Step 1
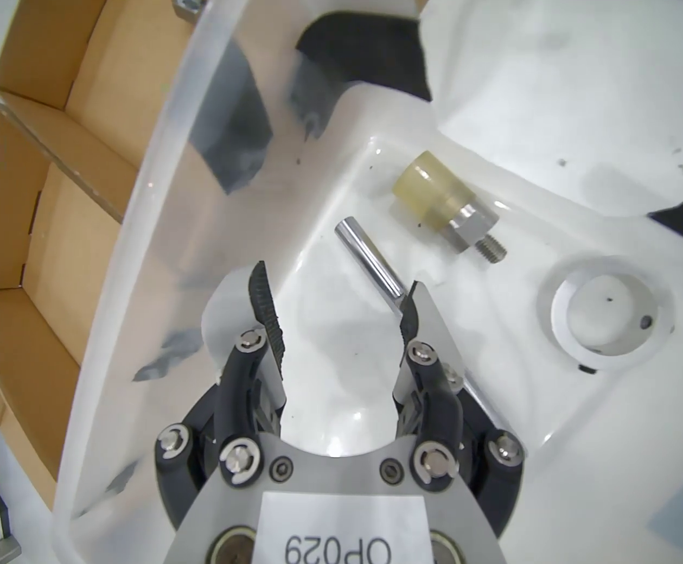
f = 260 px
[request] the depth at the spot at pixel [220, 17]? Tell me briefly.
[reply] 2.8 inches.
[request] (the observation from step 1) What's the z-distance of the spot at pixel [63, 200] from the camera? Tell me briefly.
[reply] Close to 9.7 inches.
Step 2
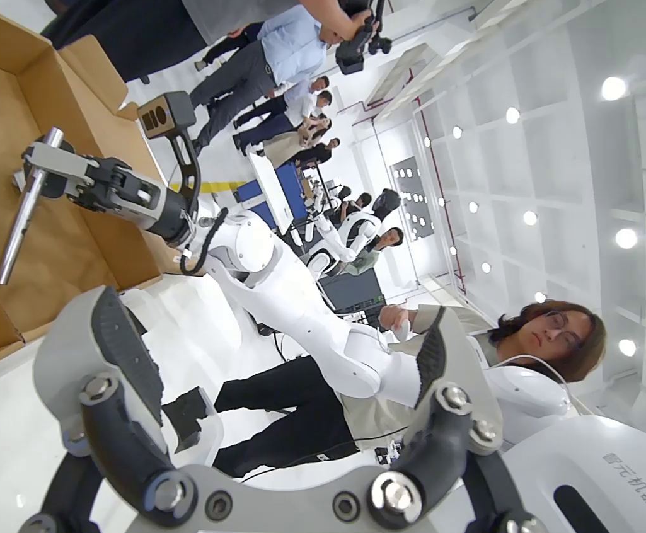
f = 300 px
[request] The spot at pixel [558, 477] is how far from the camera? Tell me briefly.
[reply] Roughly 12.0 inches.
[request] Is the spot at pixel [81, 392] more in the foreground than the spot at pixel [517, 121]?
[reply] Yes.
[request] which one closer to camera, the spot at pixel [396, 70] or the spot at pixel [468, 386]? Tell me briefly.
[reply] It's the spot at pixel [468, 386].
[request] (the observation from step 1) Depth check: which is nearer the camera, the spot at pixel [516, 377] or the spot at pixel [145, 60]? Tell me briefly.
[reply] the spot at pixel [516, 377]
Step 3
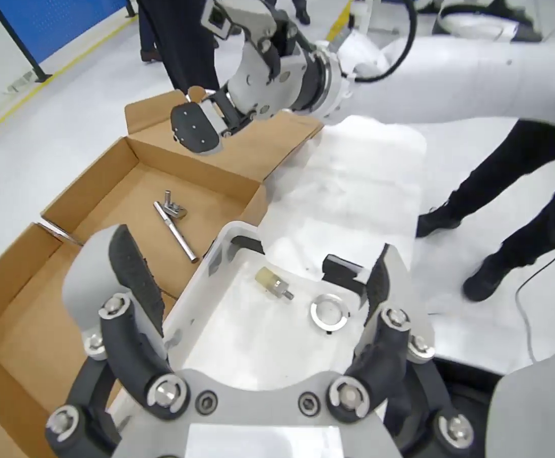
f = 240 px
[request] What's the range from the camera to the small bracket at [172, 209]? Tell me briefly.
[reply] Roughly 16.4 inches.
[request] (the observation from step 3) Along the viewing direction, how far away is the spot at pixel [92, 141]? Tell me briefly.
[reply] It's roughly 59.7 inches from the lens.
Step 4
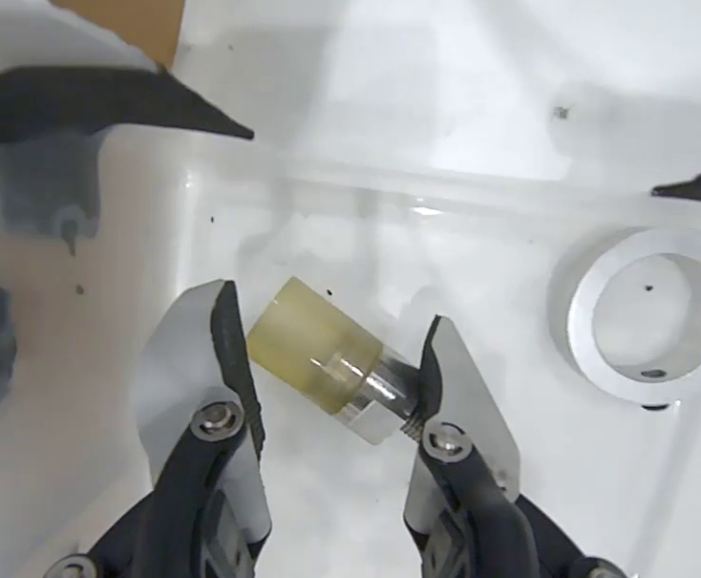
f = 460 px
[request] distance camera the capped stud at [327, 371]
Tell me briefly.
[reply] 4.5 inches or so.
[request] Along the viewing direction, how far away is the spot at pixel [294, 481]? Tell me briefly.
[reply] Maybe 6.1 inches.
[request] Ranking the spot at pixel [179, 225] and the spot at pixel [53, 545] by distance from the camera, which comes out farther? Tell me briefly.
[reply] I'd go with the spot at pixel [179, 225].
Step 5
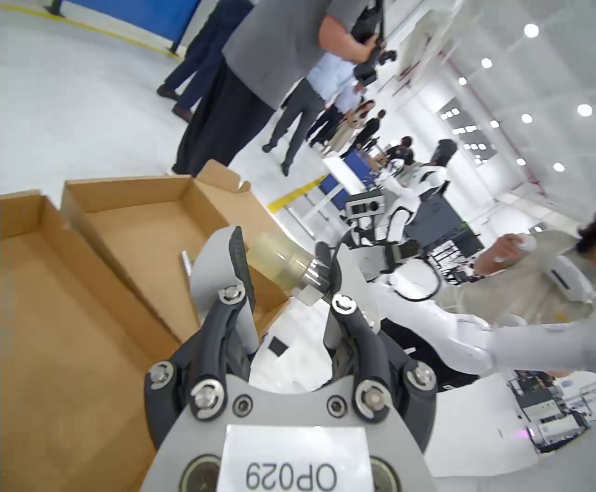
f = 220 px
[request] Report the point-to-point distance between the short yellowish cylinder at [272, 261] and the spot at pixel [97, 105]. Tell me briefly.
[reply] Best guess: 76.9 inches.
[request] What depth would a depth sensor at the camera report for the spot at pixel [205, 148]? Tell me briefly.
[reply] I'd say 43.7 inches.
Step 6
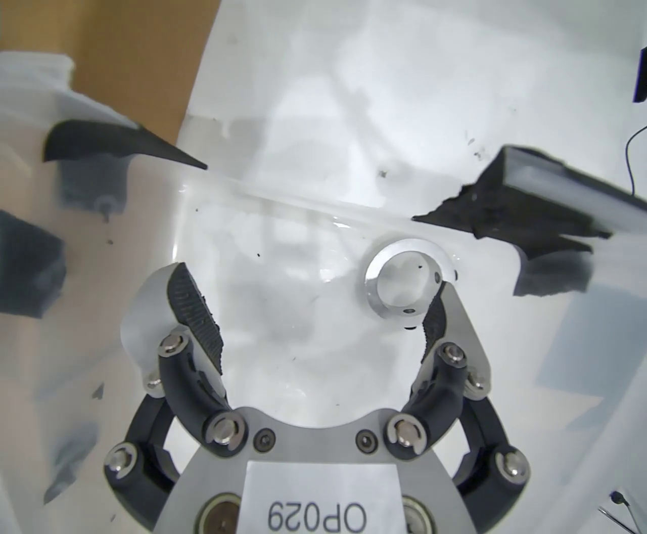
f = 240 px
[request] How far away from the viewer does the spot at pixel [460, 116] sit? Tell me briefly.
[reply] Its depth is about 5.1 inches.
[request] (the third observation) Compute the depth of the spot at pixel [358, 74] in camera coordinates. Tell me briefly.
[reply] Depth: 10.6 inches.
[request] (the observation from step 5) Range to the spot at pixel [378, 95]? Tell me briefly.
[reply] Somewhere near 214.5 inches.
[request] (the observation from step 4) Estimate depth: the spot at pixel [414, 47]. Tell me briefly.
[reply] Depth: 5.4 inches.
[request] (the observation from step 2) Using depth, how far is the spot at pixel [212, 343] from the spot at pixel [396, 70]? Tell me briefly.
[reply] Best guess: 273.7 inches.
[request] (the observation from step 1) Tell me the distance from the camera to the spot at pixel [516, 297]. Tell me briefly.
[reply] Roughly 5.1 inches from the viewpoint.
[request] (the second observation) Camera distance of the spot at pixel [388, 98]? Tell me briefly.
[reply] 253.9 inches or so.
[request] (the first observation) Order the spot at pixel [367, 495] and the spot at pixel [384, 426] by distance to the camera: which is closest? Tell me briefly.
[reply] Should be the spot at pixel [367, 495].
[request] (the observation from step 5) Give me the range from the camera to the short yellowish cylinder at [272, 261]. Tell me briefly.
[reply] Approximately 4.4 inches.
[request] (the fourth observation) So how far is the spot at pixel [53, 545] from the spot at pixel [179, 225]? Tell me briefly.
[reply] Close to 3.9 inches.
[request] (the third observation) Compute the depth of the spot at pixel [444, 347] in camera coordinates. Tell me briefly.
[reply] About 37.3 inches from the camera.
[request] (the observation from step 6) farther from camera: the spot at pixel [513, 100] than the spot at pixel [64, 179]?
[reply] Yes.
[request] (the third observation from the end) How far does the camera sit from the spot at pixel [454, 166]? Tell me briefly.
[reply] Approximately 5.5 inches.
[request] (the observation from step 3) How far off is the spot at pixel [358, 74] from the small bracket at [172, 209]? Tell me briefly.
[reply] Around 13.3 inches, point to point.
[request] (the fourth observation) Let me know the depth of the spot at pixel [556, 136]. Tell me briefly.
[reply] Maybe 5.4 inches.
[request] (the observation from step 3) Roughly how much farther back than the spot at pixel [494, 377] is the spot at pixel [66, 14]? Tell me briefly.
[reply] About 55.9 inches.
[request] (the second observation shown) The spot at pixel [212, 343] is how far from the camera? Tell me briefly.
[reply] The camera is 22.9 inches from the spot at pixel [212, 343].
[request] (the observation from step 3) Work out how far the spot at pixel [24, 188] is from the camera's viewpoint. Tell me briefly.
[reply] It's about 51.1 inches away.
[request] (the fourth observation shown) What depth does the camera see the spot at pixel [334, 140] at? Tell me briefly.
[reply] Somewhere near 5.6 inches.
